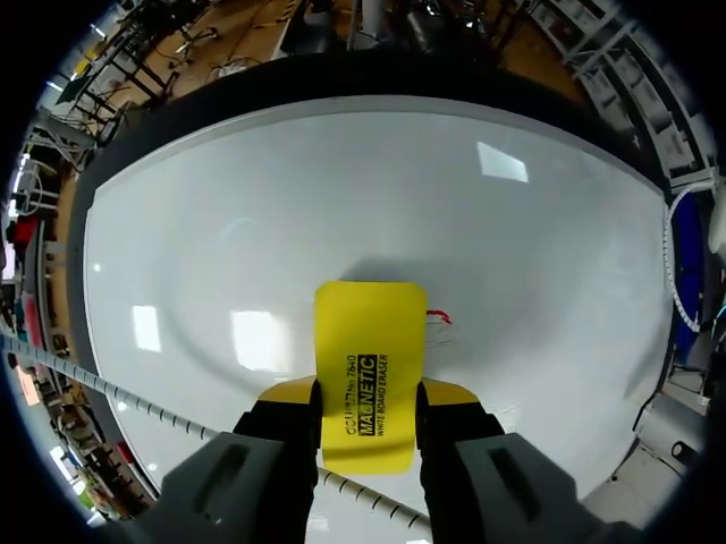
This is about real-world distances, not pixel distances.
measured distance the spot at (x=516, y=172) to the spot at (x=194, y=442): 34.1 cm
distance from the yellow whiteboard eraser at pixel (x=369, y=363) to the spot at (x=174, y=186): 18.8 cm
the yellow whiteboard eraser at pixel (x=369, y=363) camera distance: 9.4 cm
distance from camera to the spot at (x=450, y=390): 8.7 cm
